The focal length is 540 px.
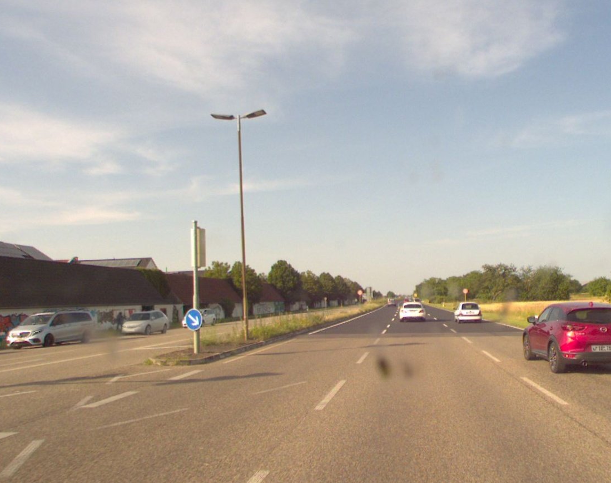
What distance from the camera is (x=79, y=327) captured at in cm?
3322

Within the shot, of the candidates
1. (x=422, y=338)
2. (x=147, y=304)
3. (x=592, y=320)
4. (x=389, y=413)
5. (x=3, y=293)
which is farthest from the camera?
(x=147, y=304)

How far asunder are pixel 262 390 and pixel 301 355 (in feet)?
20.4

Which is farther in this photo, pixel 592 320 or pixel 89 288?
pixel 89 288

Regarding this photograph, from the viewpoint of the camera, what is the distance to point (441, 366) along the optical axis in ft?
40.2

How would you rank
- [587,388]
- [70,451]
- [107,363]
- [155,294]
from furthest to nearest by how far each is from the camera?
[155,294] → [107,363] → [587,388] → [70,451]

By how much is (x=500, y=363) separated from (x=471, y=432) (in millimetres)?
7312

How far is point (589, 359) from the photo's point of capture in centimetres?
941

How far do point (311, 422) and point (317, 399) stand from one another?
1.78 m

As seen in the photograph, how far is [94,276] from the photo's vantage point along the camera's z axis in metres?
58.0

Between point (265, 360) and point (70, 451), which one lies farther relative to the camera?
point (265, 360)

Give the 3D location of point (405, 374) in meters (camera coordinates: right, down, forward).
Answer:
(2.15, 2.78, 11.02)

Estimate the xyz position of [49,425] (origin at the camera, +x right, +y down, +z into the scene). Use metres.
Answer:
(-3.25, 2.39, 7.49)

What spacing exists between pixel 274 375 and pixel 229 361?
333cm

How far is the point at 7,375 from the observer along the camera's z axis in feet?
47.5

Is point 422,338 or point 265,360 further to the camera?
point 422,338

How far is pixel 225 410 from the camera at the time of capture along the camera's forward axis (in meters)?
7.99

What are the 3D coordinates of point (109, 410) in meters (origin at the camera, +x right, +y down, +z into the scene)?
(-2.78, 2.47, 8.28)

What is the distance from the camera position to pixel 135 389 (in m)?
10.5

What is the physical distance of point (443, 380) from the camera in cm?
997

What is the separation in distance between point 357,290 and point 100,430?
62.1 m

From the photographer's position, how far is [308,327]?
29.8 metres

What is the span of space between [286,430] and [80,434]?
2448 mm
